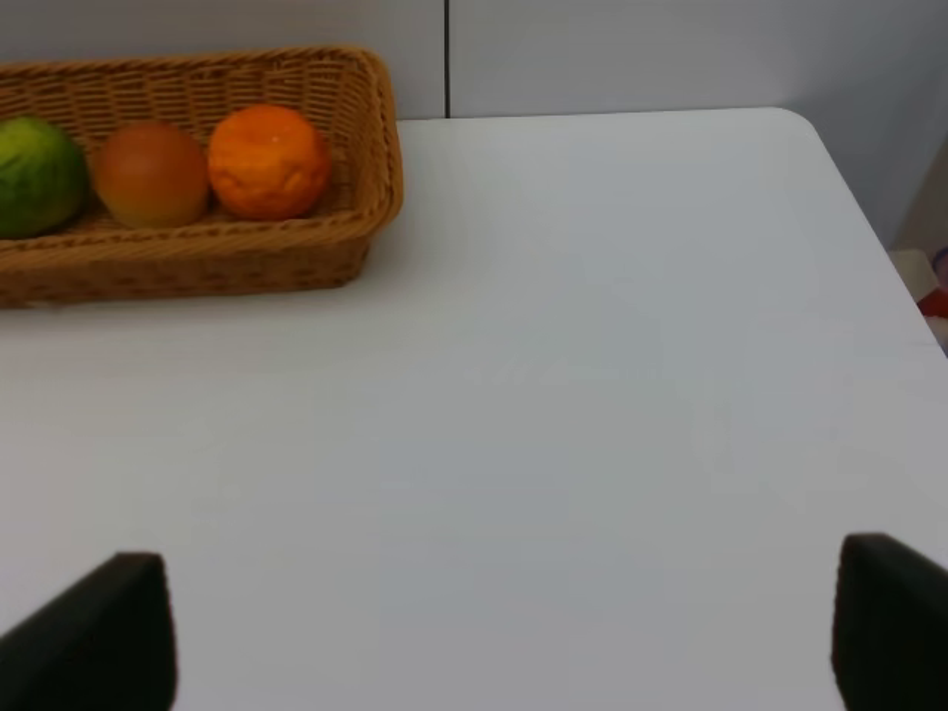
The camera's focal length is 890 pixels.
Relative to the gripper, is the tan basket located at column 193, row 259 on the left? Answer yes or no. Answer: Yes
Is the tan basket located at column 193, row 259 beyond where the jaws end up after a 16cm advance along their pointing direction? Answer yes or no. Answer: Yes
